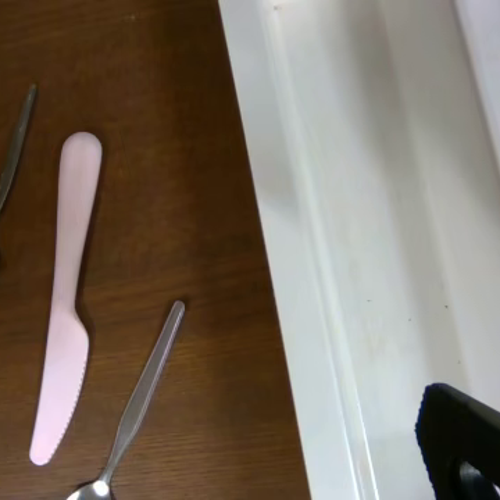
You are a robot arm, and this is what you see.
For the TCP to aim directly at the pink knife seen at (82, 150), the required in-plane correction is 6.9 centimetres to the left and 1.3 centimetres up.
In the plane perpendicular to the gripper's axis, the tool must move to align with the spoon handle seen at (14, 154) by 11.1 centimetres to the left and 0.9 centimetres up.
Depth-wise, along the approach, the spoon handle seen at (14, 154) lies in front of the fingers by 18.4 centimetres.
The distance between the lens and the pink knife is 24.5 centimetres.
